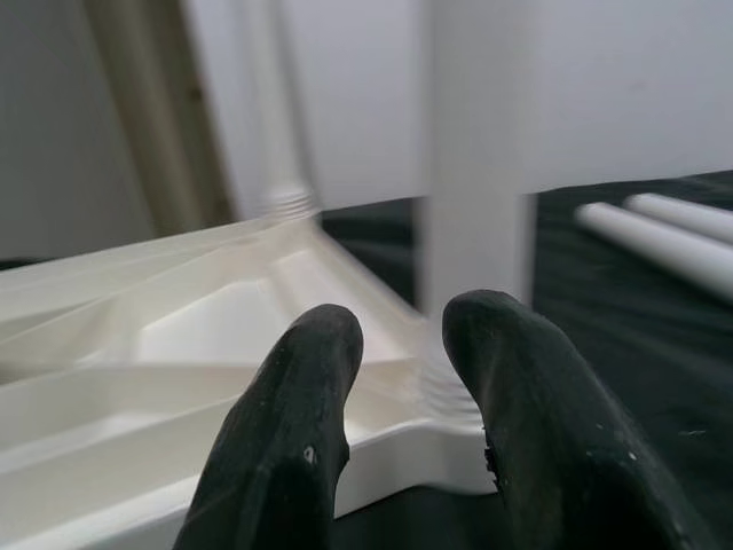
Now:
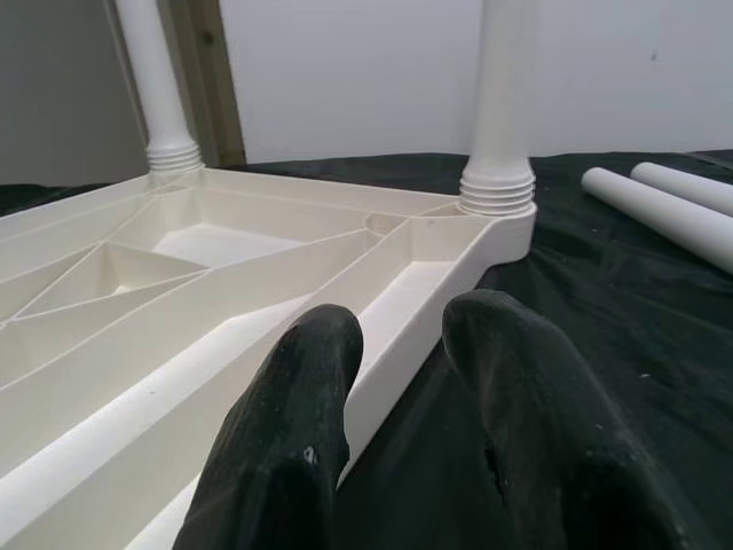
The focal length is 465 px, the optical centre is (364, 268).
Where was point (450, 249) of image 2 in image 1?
hidden
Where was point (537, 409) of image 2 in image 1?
on the gripper
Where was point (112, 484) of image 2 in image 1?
out of view
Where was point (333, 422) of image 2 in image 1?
on the gripper
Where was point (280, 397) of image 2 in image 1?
on the gripper
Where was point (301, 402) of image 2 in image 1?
on the gripper
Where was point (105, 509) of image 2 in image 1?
out of view
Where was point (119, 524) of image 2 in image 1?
out of view
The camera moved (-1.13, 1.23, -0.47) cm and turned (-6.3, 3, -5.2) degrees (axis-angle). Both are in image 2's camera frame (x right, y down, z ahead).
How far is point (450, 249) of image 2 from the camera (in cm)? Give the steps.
Same point in image 1: hidden, so can't triangulate
Depth by eye ≈ 28.9 cm
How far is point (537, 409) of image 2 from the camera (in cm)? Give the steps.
Same point in image 1: it moves with the camera, so can't triangulate
Depth by eye ≈ 6.3 cm
